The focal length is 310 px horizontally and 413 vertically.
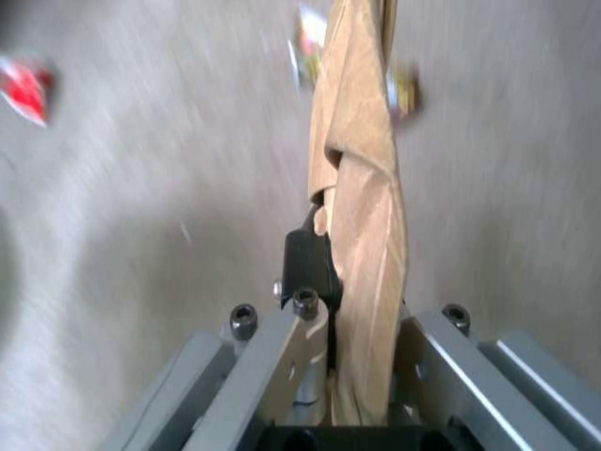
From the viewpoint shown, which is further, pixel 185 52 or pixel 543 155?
pixel 185 52

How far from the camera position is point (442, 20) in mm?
456

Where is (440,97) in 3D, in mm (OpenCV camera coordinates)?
(192, -134, 423)

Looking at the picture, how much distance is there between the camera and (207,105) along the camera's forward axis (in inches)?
22.87

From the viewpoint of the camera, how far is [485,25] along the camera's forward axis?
0.430m

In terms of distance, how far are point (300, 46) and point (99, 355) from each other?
0.517 metres

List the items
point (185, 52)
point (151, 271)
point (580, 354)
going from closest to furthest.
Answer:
point (580, 354) → point (151, 271) → point (185, 52)

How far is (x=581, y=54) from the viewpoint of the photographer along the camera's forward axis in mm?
376

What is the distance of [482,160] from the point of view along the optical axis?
380 mm

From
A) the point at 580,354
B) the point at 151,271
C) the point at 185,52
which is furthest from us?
the point at 185,52

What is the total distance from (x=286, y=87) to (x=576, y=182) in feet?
1.339

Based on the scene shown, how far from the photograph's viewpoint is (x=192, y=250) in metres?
0.496

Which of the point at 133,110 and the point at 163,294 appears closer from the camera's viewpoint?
the point at 163,294

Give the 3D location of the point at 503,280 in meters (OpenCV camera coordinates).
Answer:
(0.223, 0.046, 0.336)

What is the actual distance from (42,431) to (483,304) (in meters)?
0.671

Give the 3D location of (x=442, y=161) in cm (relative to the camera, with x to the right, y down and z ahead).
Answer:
(18.3, -6.3, 39.8)

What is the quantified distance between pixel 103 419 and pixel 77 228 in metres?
0.283

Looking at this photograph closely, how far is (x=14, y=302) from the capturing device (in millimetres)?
585

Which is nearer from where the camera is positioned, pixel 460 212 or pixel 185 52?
pixel 460 212

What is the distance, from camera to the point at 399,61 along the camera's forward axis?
463mm

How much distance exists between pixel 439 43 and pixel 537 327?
313 mm

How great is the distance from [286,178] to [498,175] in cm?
28.2

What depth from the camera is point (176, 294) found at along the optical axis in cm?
47.9
